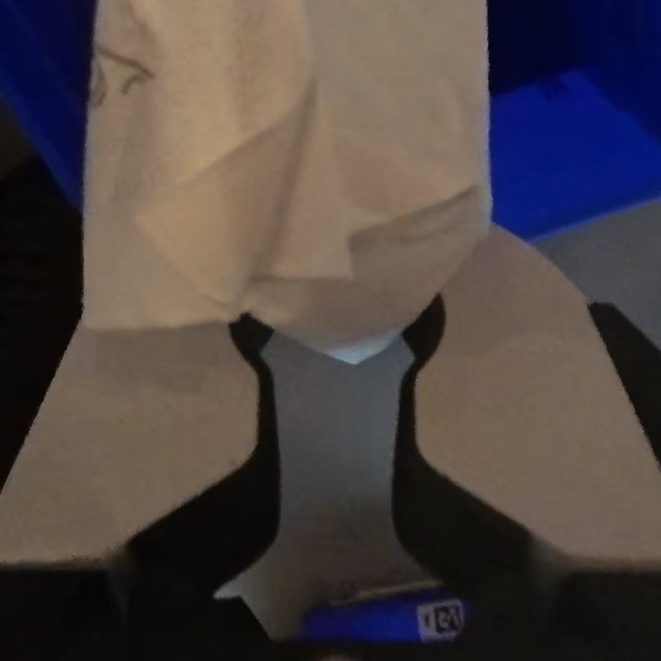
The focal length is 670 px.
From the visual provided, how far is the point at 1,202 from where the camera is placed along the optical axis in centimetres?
33.6

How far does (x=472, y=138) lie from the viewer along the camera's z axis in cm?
7.1

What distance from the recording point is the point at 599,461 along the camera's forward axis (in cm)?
7.5

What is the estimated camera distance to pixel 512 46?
0.957 ft

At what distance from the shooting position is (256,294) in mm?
64
